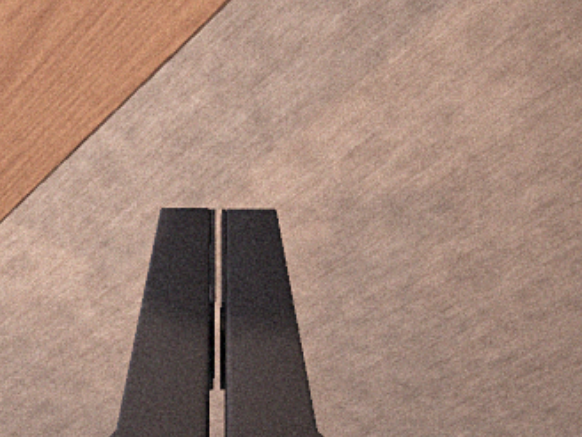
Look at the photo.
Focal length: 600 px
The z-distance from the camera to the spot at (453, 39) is 1040 mm.
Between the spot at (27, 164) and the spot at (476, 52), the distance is 949 mm.
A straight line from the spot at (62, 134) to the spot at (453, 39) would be 911 mm long.
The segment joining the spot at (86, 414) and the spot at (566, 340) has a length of 1261 mm.
